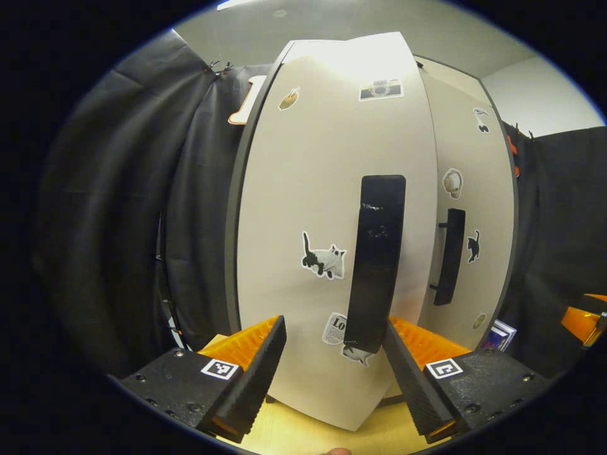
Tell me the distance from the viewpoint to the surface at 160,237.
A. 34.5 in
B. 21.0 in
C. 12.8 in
B
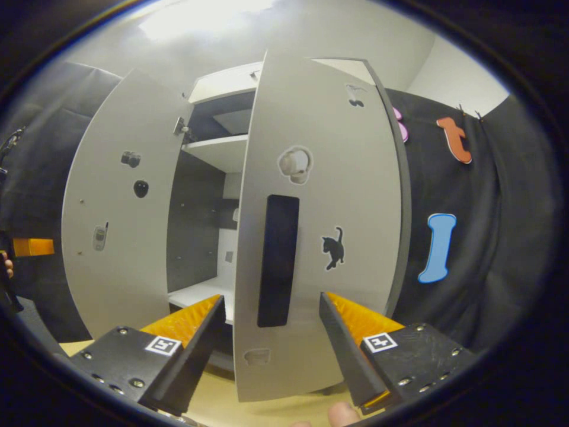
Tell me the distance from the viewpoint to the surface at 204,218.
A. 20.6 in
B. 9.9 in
A
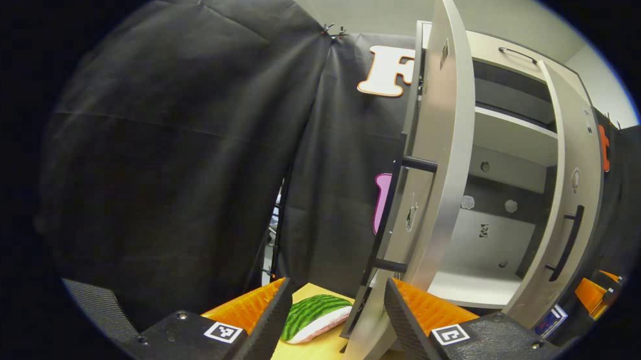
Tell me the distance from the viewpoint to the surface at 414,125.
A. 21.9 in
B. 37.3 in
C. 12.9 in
C
